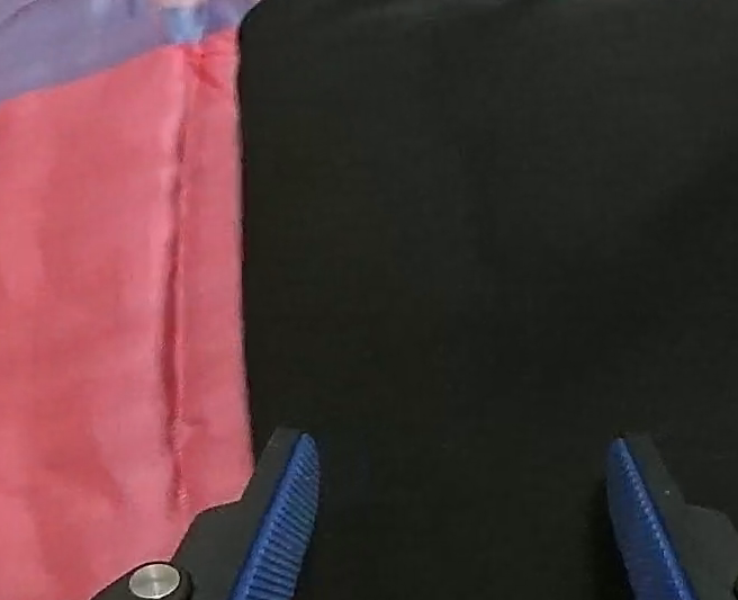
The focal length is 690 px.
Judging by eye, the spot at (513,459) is 13.4 cm from the camera.
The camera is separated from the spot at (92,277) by 22.7 cm.
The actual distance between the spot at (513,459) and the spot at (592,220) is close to 6.0 cm.
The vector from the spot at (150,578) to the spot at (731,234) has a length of 14.2 cm.
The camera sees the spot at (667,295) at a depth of 14.4 cm.
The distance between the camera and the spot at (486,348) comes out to 14.7 cm.
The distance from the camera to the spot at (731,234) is 14.8 cm.
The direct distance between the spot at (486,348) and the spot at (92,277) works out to 14.6 cm.
